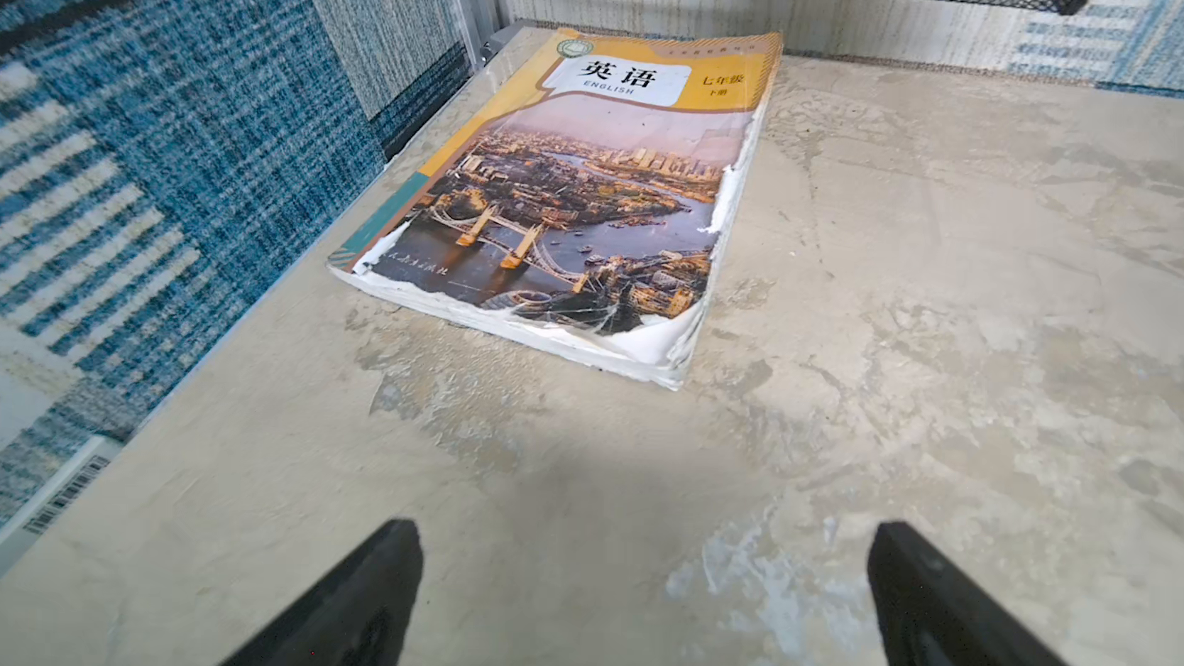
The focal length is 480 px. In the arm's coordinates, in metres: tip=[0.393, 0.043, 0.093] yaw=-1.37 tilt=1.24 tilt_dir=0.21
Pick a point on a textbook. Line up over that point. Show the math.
Textbook: pixel (566, 206)
Spot straight below the gripper: (653, 621)
Offset right in the image ≈ -0.044 m
Offset up in the image ≈ 0.162 m
Image right, in the arm's axes = (cos(yaw), sin(yaw)) = (cos(-1.37), sin(-1.37)) = (0.199, -0.980)
Image up, in the arm's axes = (-sin(yaw), cos(yaw)) = (0.980, 0.199)
Move = offset right × image right + offset up × image up = -0.044 × (0.199, -0.980) + 0.162 × (0.980, 0.199) = (0.150, 0.075) m
Target = tip + move = (0.393, 0.043) + (0.150, 0.075) = (0.543, 0.118) m
Distance to move = √(0.150² + 0.075²) = 0.168 m
Already lined up (within 0.02 m)? 0.168 ≥ 0.02, so no
